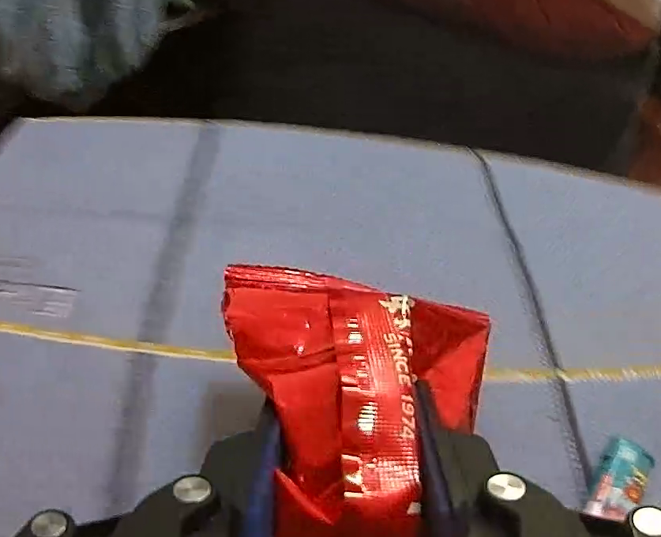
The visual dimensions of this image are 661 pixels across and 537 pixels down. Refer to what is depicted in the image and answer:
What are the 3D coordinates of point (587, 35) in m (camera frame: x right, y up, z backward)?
(0.260, 0.239, -0.404)

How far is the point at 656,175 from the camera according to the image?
142.0cm

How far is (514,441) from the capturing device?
0.16 m

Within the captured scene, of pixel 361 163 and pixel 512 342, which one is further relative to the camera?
pixel 361 163

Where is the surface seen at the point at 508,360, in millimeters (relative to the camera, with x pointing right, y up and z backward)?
(73, -38, -188)

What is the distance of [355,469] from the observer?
3.67 inches

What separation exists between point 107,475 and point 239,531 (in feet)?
0.30

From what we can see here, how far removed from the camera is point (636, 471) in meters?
0.14

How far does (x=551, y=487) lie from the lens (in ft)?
0.49

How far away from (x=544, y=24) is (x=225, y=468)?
505mm

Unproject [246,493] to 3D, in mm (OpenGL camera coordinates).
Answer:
(-15, -39, -78)

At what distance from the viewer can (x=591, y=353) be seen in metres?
0.20

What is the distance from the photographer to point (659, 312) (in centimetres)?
22.0

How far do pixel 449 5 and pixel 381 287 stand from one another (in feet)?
1.35

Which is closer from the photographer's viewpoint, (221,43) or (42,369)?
(42,369)

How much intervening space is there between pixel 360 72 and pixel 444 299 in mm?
452

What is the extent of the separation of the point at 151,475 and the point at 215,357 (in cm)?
5.1

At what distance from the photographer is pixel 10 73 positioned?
354 millimetres

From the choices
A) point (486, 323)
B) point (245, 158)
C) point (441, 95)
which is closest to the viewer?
point (486, 323)

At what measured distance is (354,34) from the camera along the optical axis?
0.56 m

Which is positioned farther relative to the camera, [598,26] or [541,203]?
[598,26]

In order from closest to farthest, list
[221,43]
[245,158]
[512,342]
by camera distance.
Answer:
1. [512,342]
2. [245,158]
3. [221,43]

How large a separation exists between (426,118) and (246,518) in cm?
54.7
